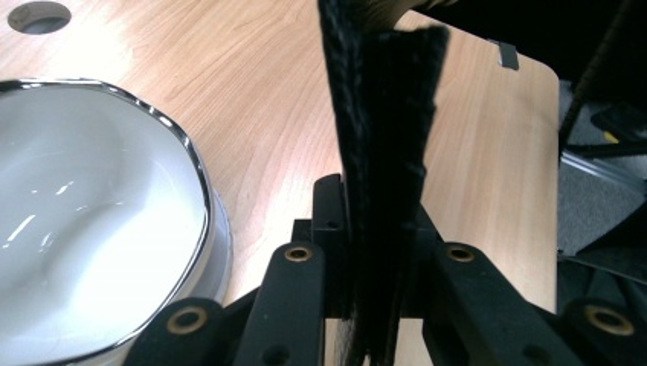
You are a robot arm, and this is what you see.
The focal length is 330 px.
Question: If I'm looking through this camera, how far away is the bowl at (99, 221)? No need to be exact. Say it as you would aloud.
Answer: Two hundred nine millimetres

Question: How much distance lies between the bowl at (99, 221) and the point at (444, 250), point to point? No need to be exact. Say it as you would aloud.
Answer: Two hundred seventeen millimetres

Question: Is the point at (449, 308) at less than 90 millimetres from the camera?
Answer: Yes

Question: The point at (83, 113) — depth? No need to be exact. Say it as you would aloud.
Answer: One hundred seventy-one millimetres

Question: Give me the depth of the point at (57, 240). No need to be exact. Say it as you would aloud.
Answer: One hundred ninety-eight millimetres

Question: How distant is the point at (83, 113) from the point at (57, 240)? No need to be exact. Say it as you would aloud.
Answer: Eighty-three millimetres

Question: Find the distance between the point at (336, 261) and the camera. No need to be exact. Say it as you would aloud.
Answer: Seventy-nine millimetres

